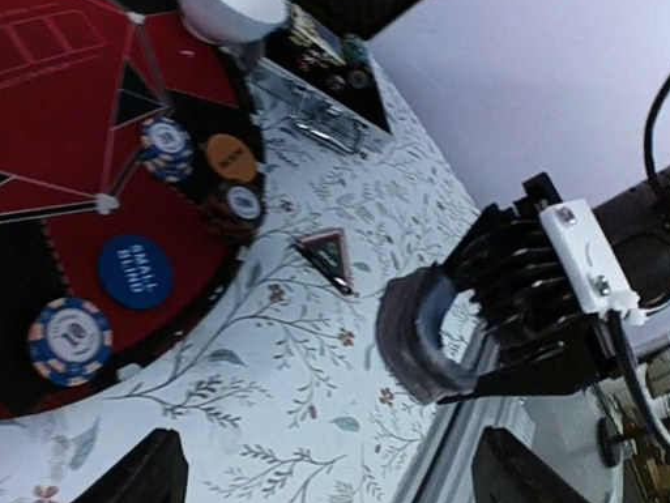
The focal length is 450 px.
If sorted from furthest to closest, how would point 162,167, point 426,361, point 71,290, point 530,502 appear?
point 162,167
point 71,290
point 426,361
point 530,502

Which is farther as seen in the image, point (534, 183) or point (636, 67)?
point (636, 67)

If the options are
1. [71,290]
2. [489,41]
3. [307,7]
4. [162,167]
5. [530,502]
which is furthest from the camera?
[489,41]

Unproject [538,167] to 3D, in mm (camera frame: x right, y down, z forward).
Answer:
(358, -143, 717)

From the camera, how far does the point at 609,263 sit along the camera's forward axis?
0.416ft

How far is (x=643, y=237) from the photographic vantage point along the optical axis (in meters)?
0.168

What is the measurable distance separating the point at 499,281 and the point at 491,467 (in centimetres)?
5.6

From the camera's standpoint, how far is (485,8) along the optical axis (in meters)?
0.660

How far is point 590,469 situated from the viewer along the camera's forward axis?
637mm

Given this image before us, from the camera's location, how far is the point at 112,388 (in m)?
0.210

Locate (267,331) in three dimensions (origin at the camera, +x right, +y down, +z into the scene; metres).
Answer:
(-0.047, 0.056, 0.306)

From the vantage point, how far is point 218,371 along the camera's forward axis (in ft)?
0.864

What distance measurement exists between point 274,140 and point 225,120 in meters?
0.059

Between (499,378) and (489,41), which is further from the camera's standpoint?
(489,41)

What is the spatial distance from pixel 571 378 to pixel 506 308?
0.265 ft

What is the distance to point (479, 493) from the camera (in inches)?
3.64

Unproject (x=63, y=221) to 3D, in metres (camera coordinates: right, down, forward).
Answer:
(-0.158, -0.016, 0.226)

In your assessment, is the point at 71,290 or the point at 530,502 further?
the point at 71,290

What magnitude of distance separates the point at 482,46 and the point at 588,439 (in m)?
0.735

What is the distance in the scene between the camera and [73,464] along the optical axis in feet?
0.579

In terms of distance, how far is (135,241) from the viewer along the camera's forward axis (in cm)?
25.4

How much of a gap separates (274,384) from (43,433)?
6.06 inches

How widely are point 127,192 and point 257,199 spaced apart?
0.094 m
